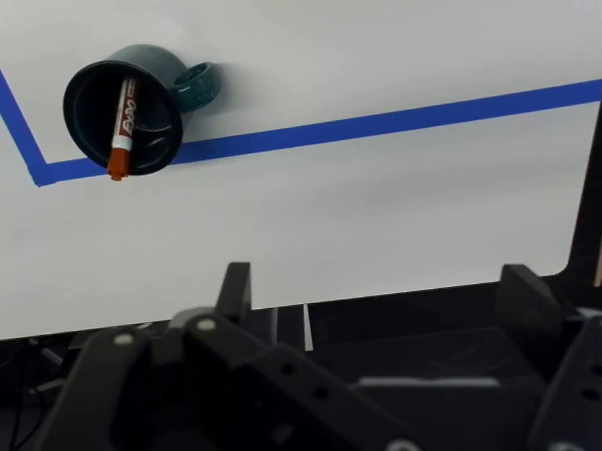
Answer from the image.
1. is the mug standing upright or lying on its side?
it's lying on its side.
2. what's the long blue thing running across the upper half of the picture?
it's a strip of blue tape or a painted line on the white surface.
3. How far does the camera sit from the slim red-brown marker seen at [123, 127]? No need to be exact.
Approx. 41 centimeters
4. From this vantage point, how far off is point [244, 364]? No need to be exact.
Approx. 9 centimeters
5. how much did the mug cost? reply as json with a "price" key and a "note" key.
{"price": null, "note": "can't tell the price of the mug from a photo"}
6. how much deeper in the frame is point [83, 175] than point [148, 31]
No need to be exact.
Approx. 8 centimeters
